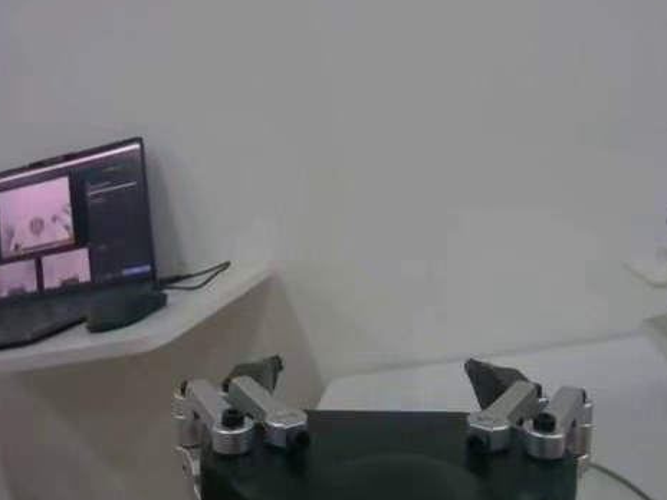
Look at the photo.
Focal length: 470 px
Query: How far is the spot at column 20, row 483 located from the spot at column 266, row 16 in cm?
Result: 105.0
Query: Tell me the distance between the camera and the laptop. Report lengths in cm. Don't guess: give "absent" if it isn't shown.
Result: 84.6
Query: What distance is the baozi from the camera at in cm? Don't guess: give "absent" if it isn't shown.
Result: absent
